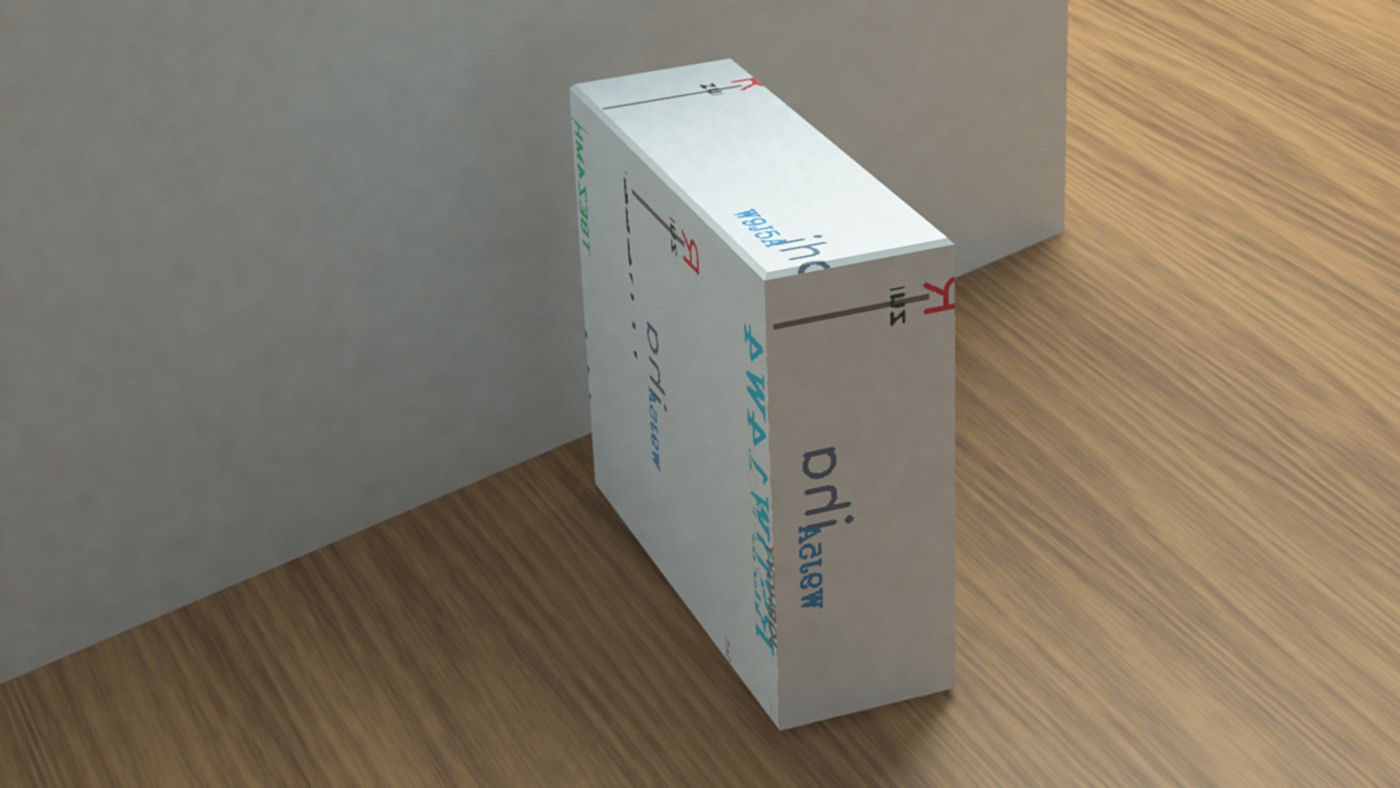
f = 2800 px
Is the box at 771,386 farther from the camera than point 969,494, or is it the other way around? Point 969,494 lies farther out.
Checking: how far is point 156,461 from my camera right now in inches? The camera is 16.9 in from point 156,461.
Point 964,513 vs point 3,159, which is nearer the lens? That's point 3,159.
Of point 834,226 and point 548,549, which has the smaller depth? I'd say point 834,226.
